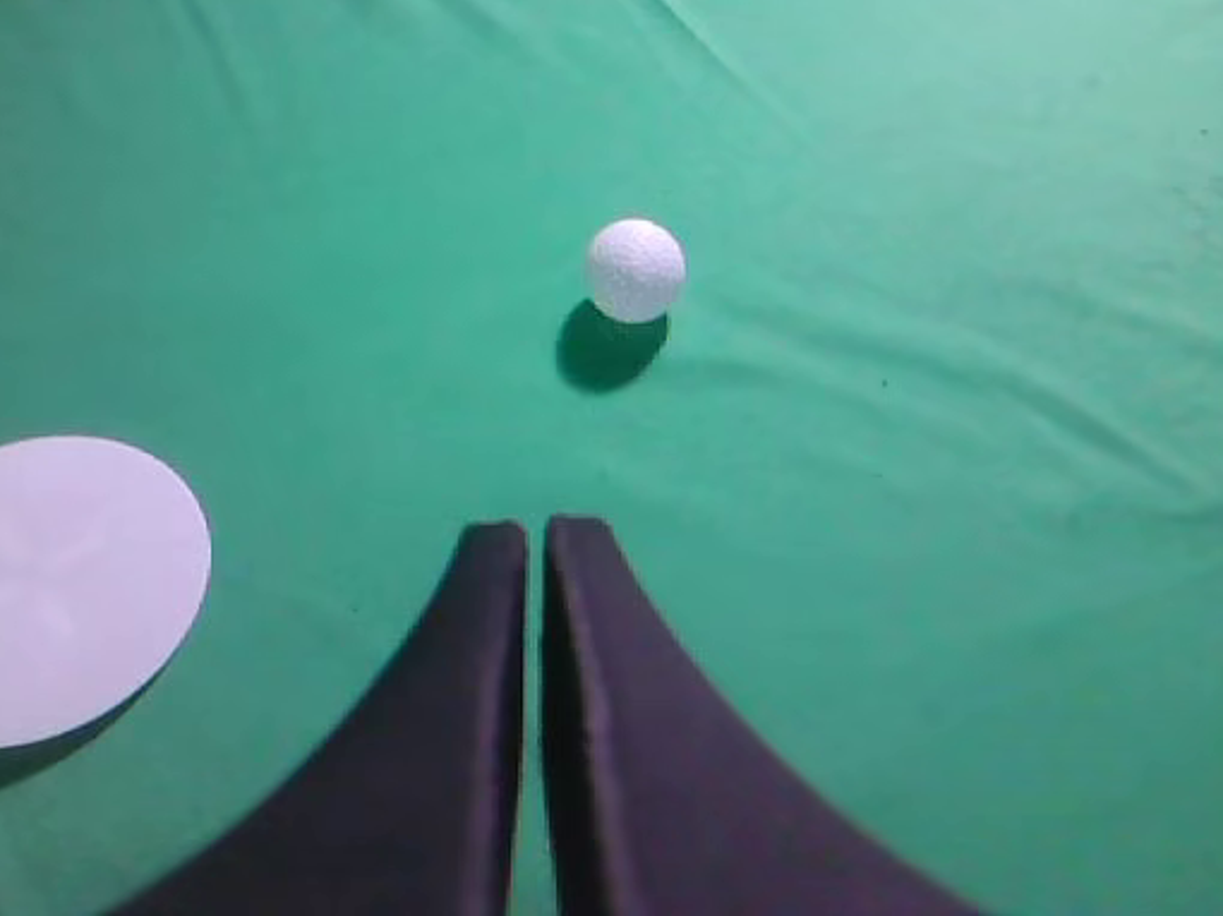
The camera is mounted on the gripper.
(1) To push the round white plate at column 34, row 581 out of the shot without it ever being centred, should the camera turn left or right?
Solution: Right
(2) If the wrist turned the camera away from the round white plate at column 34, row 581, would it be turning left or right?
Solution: Right
